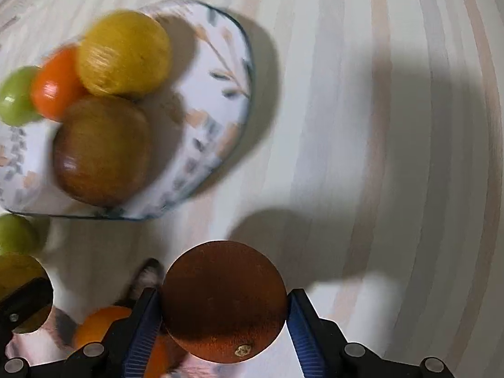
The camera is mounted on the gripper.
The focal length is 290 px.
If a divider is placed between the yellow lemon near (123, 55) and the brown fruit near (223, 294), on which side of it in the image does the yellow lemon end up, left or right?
left
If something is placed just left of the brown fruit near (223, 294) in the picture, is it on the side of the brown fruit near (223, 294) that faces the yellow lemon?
yes
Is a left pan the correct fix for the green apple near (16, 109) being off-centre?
yes
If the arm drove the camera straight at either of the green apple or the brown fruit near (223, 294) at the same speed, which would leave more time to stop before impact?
the green apple
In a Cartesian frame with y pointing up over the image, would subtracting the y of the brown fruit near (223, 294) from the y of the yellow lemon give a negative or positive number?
positive
